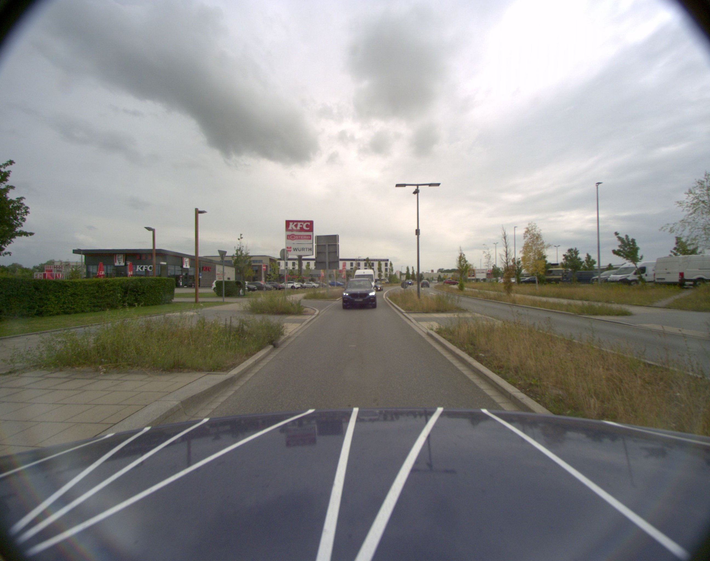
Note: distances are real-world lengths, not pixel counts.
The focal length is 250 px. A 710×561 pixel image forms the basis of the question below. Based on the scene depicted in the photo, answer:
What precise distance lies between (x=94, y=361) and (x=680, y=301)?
24066 mm

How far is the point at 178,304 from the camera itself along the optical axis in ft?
51.4

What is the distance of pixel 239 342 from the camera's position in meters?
6.01

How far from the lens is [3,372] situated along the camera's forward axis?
3713 mm

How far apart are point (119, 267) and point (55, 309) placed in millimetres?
44912

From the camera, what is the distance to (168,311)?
37.9 feet

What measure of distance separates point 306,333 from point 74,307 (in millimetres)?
9708

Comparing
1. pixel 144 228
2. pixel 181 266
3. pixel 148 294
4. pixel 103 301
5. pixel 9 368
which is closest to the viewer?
pixel 9 368

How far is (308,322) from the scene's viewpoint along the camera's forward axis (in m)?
9.67

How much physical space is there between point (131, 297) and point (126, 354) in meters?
10.9

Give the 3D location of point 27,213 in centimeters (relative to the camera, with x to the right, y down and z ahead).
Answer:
(-963, -204, 730)

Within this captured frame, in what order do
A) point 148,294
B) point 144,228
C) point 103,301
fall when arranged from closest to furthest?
point 103,301 < point 148,294 < point 144,228

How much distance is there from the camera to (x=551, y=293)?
20296 millimetres

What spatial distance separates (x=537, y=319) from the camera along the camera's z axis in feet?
34.3

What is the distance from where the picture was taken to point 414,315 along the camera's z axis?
35.0 feet

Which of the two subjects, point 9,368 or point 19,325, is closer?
point 9,368

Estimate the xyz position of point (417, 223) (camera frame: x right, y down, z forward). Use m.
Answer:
(3.54, -3.42, 14.38)

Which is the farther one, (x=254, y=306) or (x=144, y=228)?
(x=144, y=228)

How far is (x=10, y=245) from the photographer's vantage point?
7.56m

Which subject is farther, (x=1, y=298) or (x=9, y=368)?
(x=1, y=298)

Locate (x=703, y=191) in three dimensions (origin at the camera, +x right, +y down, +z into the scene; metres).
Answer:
(17.70, -4.67, 12.72)

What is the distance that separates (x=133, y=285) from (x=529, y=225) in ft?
107

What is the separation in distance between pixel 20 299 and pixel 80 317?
5.11ft
